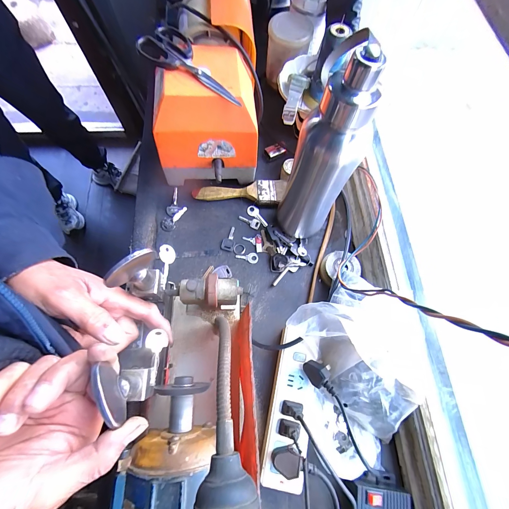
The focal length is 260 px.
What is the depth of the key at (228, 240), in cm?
45.9
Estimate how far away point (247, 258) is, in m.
0.451
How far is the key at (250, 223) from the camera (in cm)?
47.8
